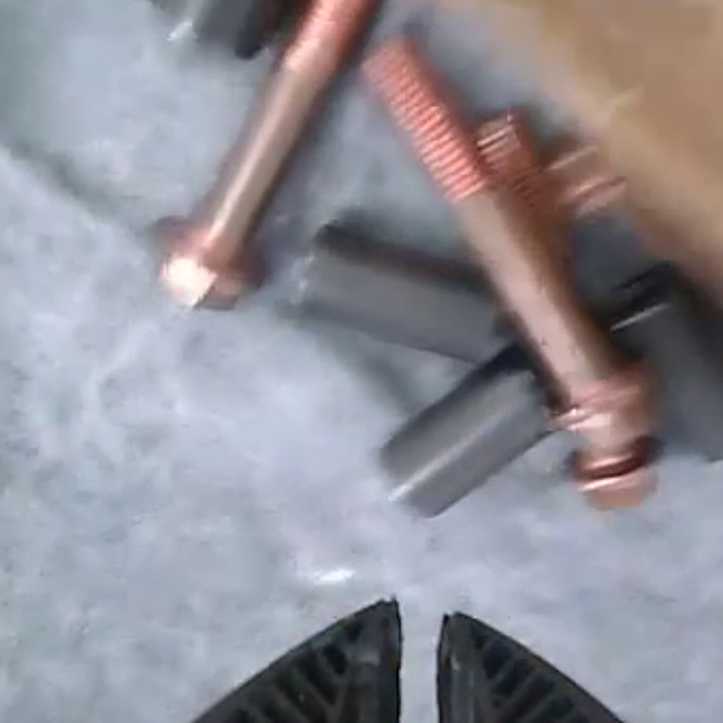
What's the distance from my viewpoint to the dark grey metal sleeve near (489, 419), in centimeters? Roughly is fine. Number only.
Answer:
18
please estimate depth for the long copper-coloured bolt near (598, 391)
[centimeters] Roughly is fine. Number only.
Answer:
17
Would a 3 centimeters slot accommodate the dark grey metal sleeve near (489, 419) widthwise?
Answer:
Yes
